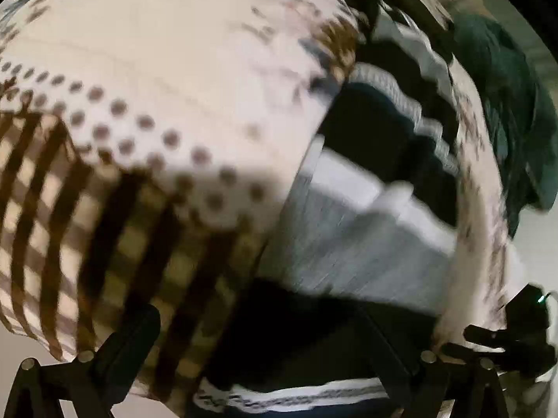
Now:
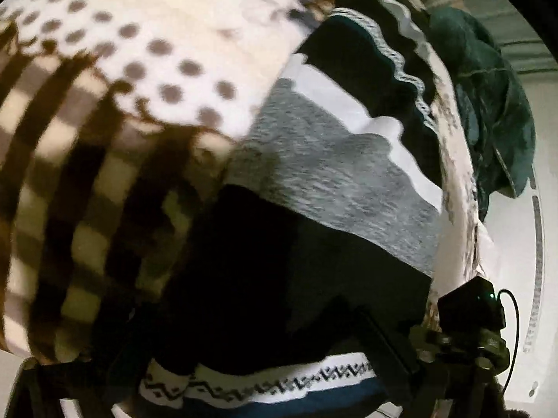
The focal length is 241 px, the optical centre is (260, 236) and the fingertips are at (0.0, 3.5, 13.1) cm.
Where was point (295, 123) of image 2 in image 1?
[311, 216]
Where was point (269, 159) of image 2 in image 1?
[288, 254]
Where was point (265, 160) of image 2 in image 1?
[285, 255]
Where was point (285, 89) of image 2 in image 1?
[304, 185]
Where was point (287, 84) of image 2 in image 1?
[306, 180]
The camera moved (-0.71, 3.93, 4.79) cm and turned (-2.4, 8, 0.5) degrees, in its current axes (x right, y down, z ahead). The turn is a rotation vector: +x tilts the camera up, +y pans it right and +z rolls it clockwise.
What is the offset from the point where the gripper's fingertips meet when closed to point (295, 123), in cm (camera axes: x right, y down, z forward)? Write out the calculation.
In image 1: (311, 216)
Lens distortion: too large to triangulate
Estimated depth ≈ 12.1 cm
Right of the camera ≈ 1.9 cm
Down from the camera ≈ -6.2 cm
Offset = (right, down, depth) - fingertips = (1.9, -6.2, 12.1) - (0.0, 3.5, 13.1) = (1.9, -9.7, -1.0) cm
Between the fingers? no
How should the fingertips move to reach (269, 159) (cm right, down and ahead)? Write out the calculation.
In image 1: (288, 254)
Lens distortion: small
Without the rotation = (288, 254) rotated by (2.4, -8, -0.5) degrees = (254, 244)
Disparity in y = 244 - 159 = 85 px
Pixels from centre = 244 - 236 = 8 px
Depth = (focal length * move down - pixels from centre * move ahead) / disparity = (241 * 3.93 - 8 * 4.79) / 85 = (947.13 - 38.32) / 85 = 908.81 / 85 = 10.7 cm
Right of the camera ≈ 0.4 cm
Down from the camera ≈ -3.6 cm
Offset = (right, down, depth) - fingertips = (0.4, -3.6, 10.7) - (0.0, 3.5, 13.1) = (0.4, -7.1, -2.4) cm
Between the fingers? no
